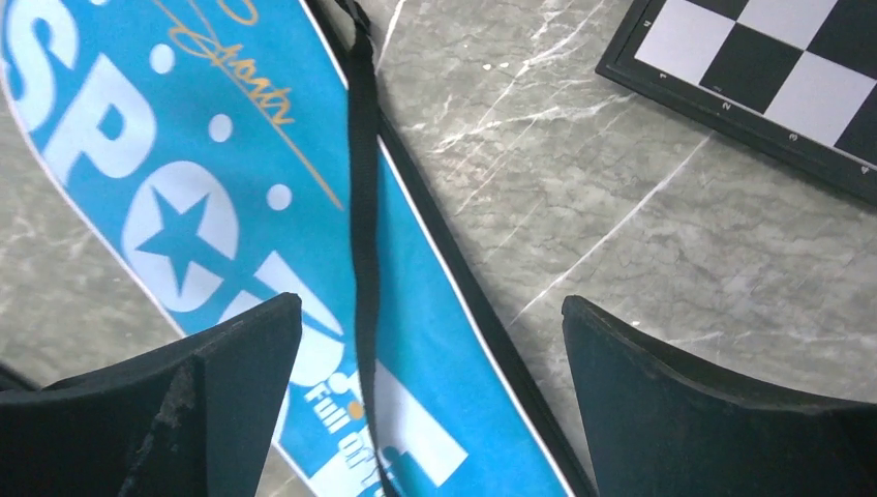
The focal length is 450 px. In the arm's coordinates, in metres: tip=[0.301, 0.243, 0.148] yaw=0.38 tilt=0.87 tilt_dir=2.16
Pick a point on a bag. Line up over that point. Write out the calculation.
Bag: pixel (178, 95)
Going straight down, the gripper lands at: (492, 271)
Error right in the picture ≈ -0.203 m
Error up in the picture ≈ 0.115 m
Picture right, in the arm's axes = (cos(yaw), sin(yaw)) = (cos(0.38), sin(0.38)) = (0.929, 0.371)
Picture up, in the arm's axes = (-sin(yaw), cos(yaw)) = (-0.371, 0.929)
Move = error right * picture right + error up * picture up = -0.203 * (0.929, 0.371) + 0.115 * (-0.371, 0.929) = (-0.231, 0.032) m
New position = tip + move = (0.301, 0.243) + (-0.231, 0.032) = (0.070, 0.275) m
Distance to move = sqrt((-0.231)^2 + 0.032^2) = 0.233 m
Lined up before the move (within 0.02 m)? 0.233 >= 0.02, so no
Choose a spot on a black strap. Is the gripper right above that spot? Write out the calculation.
Black strap: pixel (363, 111)
Going straight down, the gripper lands at: (492, 271)
Error right in the picture ≈ -0.076 m
Error up in the picture ≈ 0.099 m
Picture right, in the arm's axes = (cos(yaw), sin(yaw)) = (cos(0.38), sin(0.38)) = (0.929, 0.371)
Picture up, in the arm's axes = (-sin(yaw), cos(yaw)) = (-0.371, 0.929)
Move = error right * picture right + error up * picture up = -0.076 * (0.929, 0.371) + 0.099 * (-0.371, 0.929) = (-0.107, 0.064) m
New position = tip + move = (0.301, 0.243) + (-0.107, 0.064) = (0.194, 0.307) m
Distance to move = sqrt((-0.107)^2 + 0.064^2) = 0.125 m
Lined up (within 0.02 m)? 0.125 >= 0.02, so no
